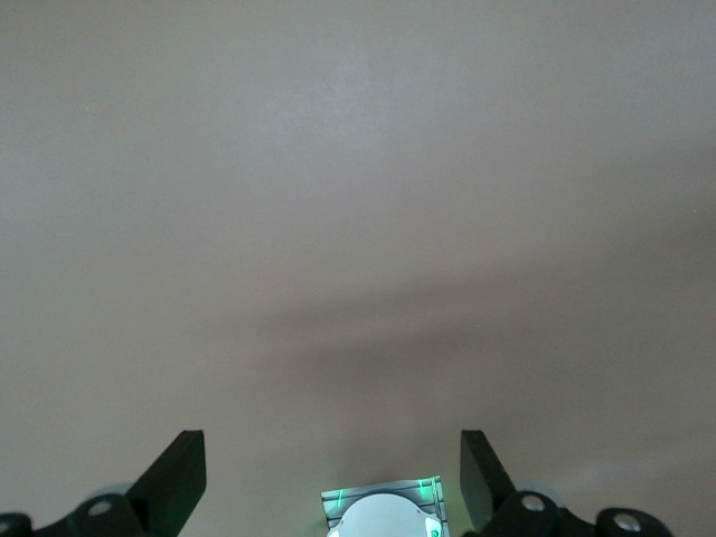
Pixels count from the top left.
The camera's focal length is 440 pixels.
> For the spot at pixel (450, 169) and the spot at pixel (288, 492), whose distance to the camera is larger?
the spot at pixel (288, 492)
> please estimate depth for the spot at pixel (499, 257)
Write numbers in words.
six hundred nineteen millimetres
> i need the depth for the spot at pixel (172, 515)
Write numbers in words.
one hundred twenty-five millimetres
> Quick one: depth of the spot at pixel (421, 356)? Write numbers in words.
six hundred fifty-one millimetres
